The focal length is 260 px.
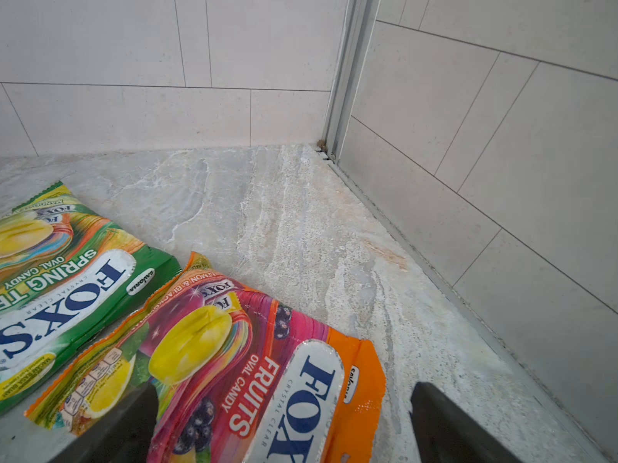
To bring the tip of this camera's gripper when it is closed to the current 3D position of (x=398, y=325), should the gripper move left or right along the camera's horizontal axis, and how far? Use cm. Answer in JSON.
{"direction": "right", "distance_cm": 8.6}

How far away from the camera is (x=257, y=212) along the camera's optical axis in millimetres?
307

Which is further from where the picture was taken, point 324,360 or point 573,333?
point 573,333

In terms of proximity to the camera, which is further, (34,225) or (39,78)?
(39,78)

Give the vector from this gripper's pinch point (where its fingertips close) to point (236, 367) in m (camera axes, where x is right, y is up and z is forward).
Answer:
(-0.033, -0.020, 0.057)

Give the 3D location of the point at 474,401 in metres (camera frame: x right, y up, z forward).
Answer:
(0.118, -0.115, 0.193)

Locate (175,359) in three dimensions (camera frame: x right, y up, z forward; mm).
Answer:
(-76, -69, 138)

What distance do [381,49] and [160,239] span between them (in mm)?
362

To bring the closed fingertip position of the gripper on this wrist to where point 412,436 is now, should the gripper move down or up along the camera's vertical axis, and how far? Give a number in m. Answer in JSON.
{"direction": "down", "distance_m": 0.068}

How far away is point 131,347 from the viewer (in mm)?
139

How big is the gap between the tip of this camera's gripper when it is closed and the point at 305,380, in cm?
7.6

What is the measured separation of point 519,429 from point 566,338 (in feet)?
0.300

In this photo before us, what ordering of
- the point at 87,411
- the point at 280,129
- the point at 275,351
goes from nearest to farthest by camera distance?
the point at 87,411, the point at 275,351, the point at 280,129

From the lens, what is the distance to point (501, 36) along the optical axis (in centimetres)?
24.9

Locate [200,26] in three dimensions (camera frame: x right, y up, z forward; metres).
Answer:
(-0.147, 0.255, 0.350)

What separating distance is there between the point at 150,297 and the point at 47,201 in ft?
0.508

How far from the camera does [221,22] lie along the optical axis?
35.9cm

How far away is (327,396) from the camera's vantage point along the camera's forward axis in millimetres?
156

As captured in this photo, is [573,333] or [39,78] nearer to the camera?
[573,333]

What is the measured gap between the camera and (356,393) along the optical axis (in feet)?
0.529

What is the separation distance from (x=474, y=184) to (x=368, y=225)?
4.26 inches

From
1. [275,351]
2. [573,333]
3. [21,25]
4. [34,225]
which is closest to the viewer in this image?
[275,351]

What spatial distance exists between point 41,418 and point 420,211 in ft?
1.235

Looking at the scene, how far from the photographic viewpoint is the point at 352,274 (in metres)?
0.260

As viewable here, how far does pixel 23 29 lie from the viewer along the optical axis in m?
0.269

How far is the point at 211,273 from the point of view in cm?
19.4

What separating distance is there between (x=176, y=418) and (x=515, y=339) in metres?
0.298
